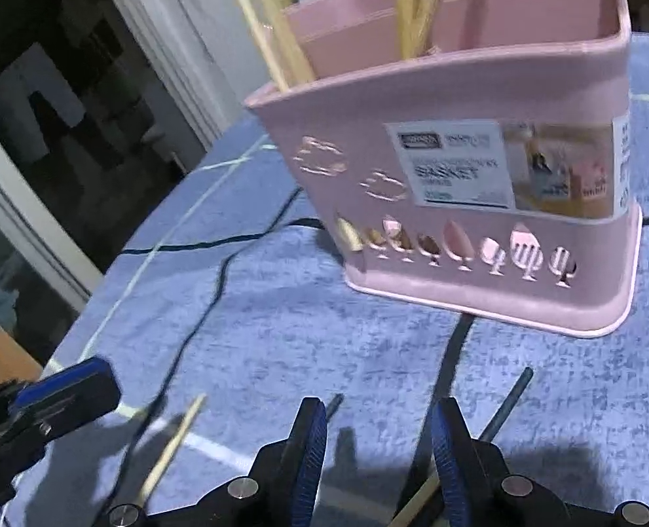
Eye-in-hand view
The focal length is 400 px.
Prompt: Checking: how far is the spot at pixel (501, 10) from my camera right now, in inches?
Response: about 4.3in

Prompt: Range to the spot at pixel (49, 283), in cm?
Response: about 87.7cm

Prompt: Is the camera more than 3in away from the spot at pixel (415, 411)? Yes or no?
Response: yes

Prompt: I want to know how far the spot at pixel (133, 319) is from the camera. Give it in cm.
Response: about 31.0cm

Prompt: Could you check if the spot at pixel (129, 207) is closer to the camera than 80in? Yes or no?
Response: no

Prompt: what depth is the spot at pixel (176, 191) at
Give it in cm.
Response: about 51.7cm

